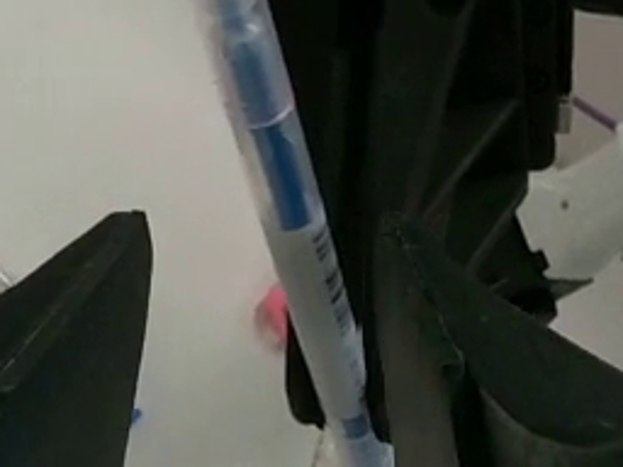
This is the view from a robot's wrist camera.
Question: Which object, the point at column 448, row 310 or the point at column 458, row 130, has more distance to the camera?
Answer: The point at column 458, row 130 is further away.

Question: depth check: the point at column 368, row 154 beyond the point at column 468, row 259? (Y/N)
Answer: N

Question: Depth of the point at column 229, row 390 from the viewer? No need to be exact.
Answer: I'd estimate 64cm.

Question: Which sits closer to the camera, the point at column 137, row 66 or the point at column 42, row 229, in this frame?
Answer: The point at column 42, row 229 is closer to the camera.

